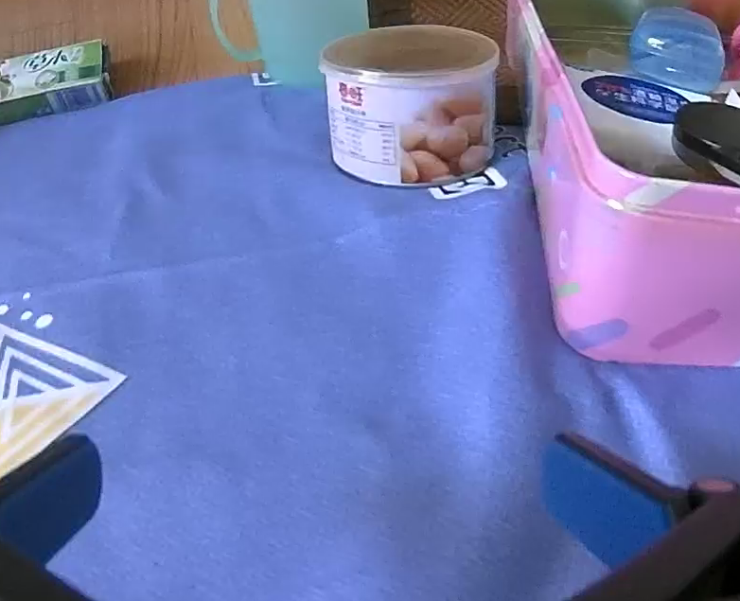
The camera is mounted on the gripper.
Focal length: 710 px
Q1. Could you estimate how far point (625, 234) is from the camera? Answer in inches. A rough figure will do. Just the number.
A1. 8

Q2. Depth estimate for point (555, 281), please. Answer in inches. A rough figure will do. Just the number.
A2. 10

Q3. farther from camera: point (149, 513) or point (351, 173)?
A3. point (351, 173)

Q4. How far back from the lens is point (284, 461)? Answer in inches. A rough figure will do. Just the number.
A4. 8

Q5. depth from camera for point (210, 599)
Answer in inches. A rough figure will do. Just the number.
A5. 7

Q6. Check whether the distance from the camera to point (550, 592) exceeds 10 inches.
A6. No.

